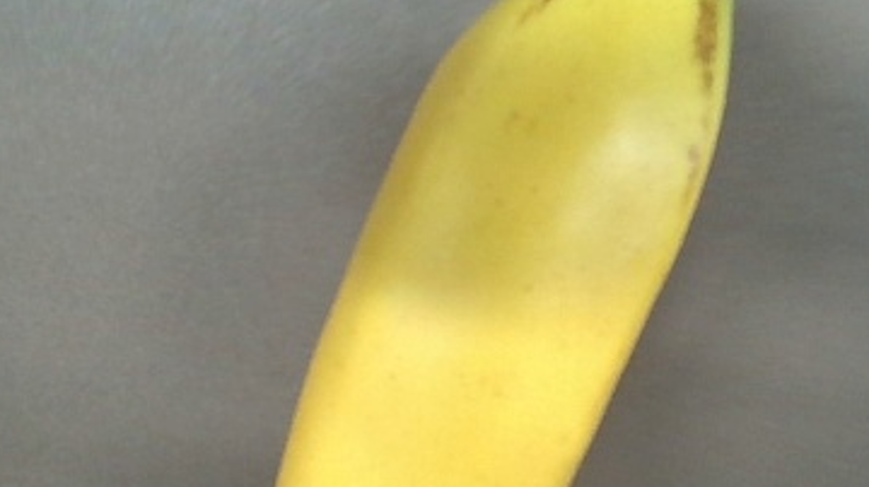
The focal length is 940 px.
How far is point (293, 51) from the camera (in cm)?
16.3
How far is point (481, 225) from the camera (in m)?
0.106
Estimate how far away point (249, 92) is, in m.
0.165
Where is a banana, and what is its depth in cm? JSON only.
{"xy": [537, 201], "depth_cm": 10.5}
